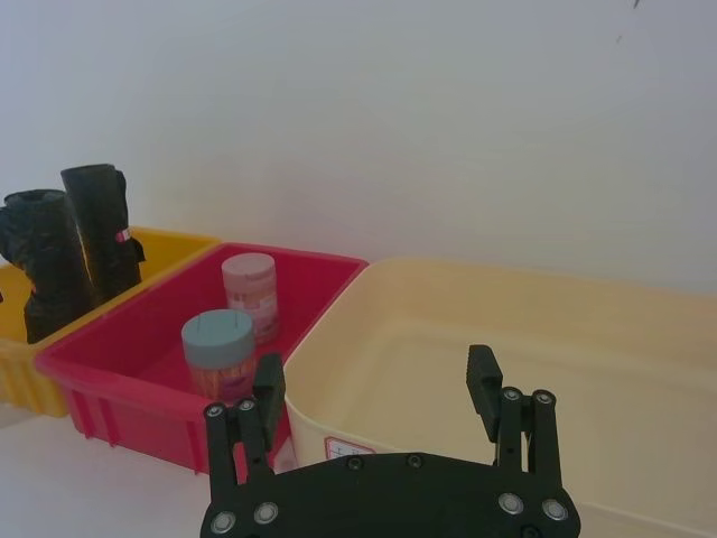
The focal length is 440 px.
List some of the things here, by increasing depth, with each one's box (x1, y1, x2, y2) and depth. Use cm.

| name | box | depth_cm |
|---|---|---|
| red plastic bin | [36, 243, 367, 472] | 28.2 |
| jar with blue lid | [181, 309, 257, 402] | 29.3 |
| yellow plastic bin | [0, 228, 220, 417] | 33.2 |
| black plastic bag roll | [0, 189, 95, 344] | 34.9 |
| beige plastic bin | [286, 259, 717, 538] | 38.7 |
| jar with pink lid | [222, 253, 279, 345] | 39.6 |
| black plastic bag roll | [60, 164, 145, 303] | 41.7 |

